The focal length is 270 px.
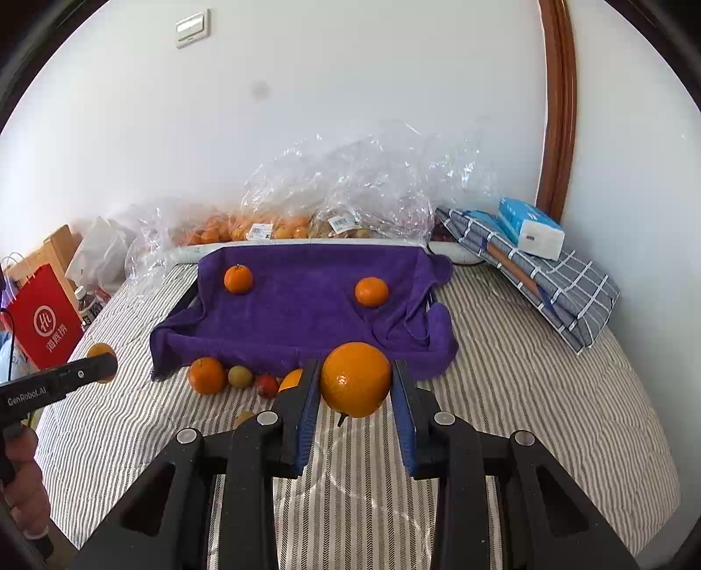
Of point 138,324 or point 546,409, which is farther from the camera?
point 138,324

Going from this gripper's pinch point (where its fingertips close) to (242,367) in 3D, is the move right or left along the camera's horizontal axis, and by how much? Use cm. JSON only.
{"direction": "left", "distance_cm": 11.5}

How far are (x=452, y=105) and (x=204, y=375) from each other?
0.603 m

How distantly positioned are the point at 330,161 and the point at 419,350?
38.8 cm

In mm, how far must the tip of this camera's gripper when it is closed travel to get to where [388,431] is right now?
120

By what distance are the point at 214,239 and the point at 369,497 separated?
512mm

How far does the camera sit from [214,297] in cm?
35.6

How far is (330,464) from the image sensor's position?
0.627 ft

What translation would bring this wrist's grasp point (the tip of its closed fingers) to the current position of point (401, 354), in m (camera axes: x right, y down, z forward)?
(0.040, 0.013, 0.104)

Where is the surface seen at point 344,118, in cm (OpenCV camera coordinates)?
(-2.0, -34.6, 43.7)

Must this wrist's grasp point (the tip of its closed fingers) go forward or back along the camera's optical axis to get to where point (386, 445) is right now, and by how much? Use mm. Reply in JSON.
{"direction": "forward", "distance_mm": 75}

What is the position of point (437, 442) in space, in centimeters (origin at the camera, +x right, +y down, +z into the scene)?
(2.4, 4.3, 7.0)

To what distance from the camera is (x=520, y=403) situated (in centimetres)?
22.0

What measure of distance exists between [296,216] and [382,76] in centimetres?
32.9

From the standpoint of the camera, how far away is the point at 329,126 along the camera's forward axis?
44.5cm

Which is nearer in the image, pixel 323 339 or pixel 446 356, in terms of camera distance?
pixel 446 356

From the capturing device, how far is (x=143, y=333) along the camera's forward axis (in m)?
0.312

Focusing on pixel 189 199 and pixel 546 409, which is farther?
pixel 189 199

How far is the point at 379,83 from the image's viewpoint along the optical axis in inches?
15.47

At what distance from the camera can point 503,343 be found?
0.931ft

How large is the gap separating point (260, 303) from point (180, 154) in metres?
0.441

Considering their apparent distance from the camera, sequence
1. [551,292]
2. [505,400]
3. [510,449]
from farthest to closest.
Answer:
[551,292], [505,400], [510,449]

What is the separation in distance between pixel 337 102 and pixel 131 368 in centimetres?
55.9

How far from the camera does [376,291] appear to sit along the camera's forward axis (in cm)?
32.1

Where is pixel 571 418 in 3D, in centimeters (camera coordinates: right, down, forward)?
(22.6, 12.5, 19.3)

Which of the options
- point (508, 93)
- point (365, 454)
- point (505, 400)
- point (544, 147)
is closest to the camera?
point (365, 454)

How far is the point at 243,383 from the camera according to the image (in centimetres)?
24.4
